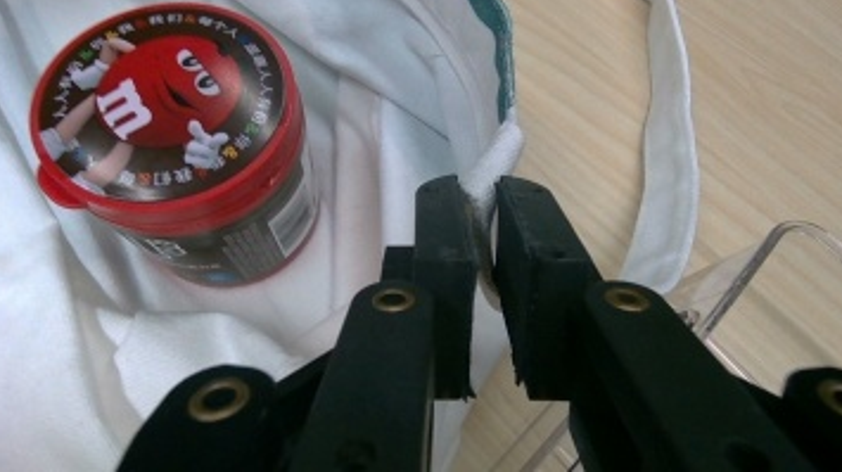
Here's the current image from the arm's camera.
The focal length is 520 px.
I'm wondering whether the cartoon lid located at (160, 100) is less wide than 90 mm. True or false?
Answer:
True.
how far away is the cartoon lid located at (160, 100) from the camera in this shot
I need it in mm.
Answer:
128
